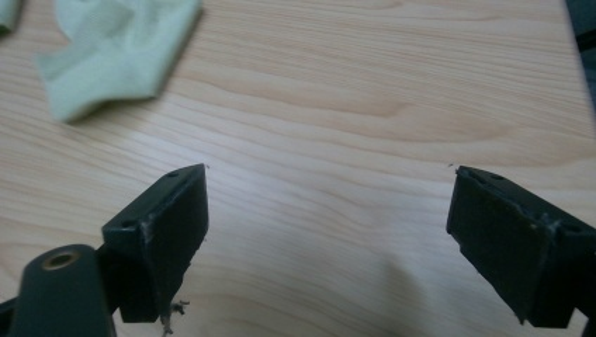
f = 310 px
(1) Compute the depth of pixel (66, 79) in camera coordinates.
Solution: 17.1 cm.
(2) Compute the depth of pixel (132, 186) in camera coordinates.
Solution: 14.0 cm.
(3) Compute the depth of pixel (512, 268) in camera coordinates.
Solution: 7.1 cm.
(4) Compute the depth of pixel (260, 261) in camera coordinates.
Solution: 12.2 cm.
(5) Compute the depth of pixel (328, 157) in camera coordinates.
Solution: 14.8 cm.
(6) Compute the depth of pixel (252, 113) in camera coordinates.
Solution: 16.4 cm.
